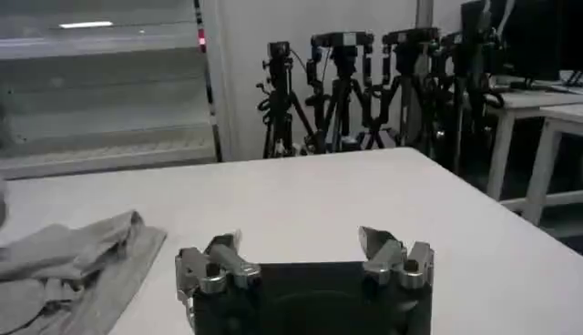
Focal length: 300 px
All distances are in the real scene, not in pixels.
Q1. how far away is pixel (x=299, y=58) from pixel (x=86, y=18)
Don't use digits.
A1. ninety-four centimetres

Q2. Please report the distance between the lens and pixel (x=299, y=58). Don't use digits.
A2. one hundred fifty-six centimetres

Q3. Is the camera closer to pixel (x=313, y=192) than to pixel (x=145, y=92)? Answer yes or no.
A3. yes

Q4. Need to know the nearer one: pixel (x=11, y=120) or pixel (x=372, y=194).
A4. pixel (x=372, y=194)

Q5. How far back from the lens is pixel (x=134, y=246)? Don't use digits.
A5. thirty-eight centimetres

Q6. How far is pixel (x=11, y=120) away from pixel (x=145, y=92)? Don't use digits.
A6. fifty-seven centimetres

Q7. Report the point-to-point distance between pixel (x=313, y=192) and pixel (x=372, y=194). Don't use digits.
A7. ten centimetres

Q8. Give the depth of pixel (x=86, y=18) relative to the camera. Don't use digits.
A8. one hundred twenty-two centimetres

